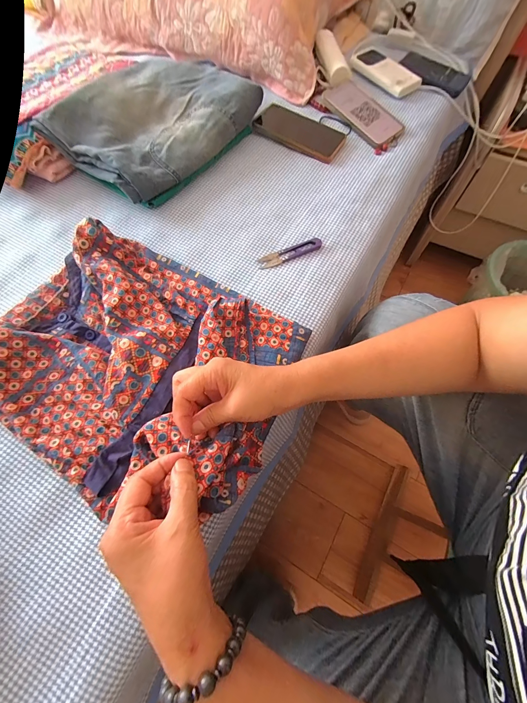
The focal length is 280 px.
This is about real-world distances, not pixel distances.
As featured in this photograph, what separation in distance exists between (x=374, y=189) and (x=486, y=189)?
510mm

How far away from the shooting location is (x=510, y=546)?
0.208 m

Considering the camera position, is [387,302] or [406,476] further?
[406,476]

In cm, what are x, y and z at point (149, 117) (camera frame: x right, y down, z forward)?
(-19.5, -39.9, 47.9)

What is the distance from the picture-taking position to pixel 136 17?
603 millimetres

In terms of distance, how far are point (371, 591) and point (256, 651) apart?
612 millimetres

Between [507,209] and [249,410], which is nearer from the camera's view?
[249,410]

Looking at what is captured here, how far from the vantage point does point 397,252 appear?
2.352 feet

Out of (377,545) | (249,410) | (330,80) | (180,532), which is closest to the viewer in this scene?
(180,532)

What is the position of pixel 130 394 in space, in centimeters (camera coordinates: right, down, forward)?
(-14.6, 4.8, 30.8)

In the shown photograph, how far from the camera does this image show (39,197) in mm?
468

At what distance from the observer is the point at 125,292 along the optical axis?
352mm

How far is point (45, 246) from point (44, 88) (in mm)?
309

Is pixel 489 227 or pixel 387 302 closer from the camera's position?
pixel 387 302

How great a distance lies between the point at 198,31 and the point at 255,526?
37.76 inches

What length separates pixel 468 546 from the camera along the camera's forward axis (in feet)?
1.131

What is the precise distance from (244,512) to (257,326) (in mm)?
292

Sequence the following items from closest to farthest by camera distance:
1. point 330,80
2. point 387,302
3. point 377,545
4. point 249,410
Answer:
point 249,410 → point 387,302 → point 330,80 → point 377,545

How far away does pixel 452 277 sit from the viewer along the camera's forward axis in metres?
0.973

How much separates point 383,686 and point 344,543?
1.551 feet

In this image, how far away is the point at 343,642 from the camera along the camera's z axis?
11.99 inches

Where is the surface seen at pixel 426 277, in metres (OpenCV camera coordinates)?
(0.578, -0.264, 0.997)

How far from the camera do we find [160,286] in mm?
373
